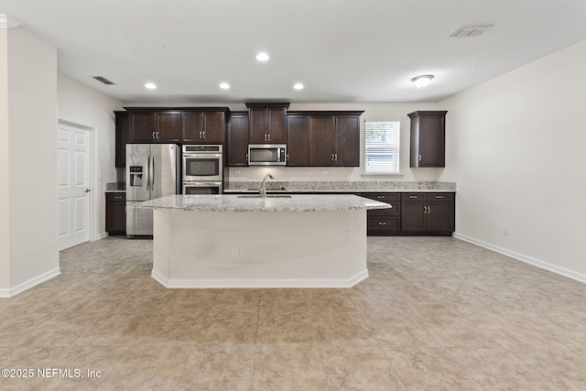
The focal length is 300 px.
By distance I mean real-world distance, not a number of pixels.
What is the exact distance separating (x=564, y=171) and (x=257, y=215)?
3.62 metres

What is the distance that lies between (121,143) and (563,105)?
6.90m

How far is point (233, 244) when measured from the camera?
3059 mm

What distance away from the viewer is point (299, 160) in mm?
5887

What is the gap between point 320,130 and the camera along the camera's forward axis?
5.86 meters

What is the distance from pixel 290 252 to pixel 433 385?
67.5 inches

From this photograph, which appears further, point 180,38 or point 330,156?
point 330,156

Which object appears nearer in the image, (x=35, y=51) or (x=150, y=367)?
(x=150, y=367)

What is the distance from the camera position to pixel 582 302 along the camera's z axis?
271cm

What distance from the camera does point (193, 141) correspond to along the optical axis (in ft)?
18.6

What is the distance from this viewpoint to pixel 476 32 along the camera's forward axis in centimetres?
311

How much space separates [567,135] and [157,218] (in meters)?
4.75

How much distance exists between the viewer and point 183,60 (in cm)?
388

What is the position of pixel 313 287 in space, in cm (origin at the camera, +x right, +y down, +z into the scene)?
(21, 93, 305)

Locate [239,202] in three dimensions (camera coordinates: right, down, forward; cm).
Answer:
(-52, 7, 292)

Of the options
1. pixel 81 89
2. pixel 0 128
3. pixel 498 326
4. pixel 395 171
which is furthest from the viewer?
pixel 395 171

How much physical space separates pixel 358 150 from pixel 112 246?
4638 mm

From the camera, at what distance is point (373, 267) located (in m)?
3.73

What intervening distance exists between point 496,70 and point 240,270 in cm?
442

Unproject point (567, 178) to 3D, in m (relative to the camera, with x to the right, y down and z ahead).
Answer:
(3.20, -0.20, 3.50)

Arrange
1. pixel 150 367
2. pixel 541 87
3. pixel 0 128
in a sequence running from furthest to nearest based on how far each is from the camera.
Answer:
pixel 541 87 → pixel 0 128 → pixel 150 367

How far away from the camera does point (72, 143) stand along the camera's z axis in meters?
4.79

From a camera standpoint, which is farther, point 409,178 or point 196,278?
point 409,178
